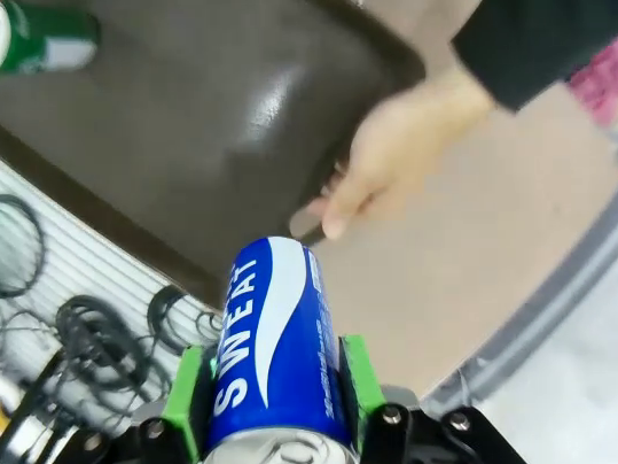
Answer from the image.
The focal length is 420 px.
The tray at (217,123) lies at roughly 35.0 centimeters from the camera.
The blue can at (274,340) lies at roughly 13.5 centimeters from the camera.
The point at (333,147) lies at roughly 36.0 centimeters from the camera.
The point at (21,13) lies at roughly 19.8 centimeters from the camera.
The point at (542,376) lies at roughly 155.5 centimeters from the camera.
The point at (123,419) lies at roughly 87.2 centimeters from the camera.
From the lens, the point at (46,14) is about 23.0 centimeters away.
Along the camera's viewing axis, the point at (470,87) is 26.2 centimeters out.
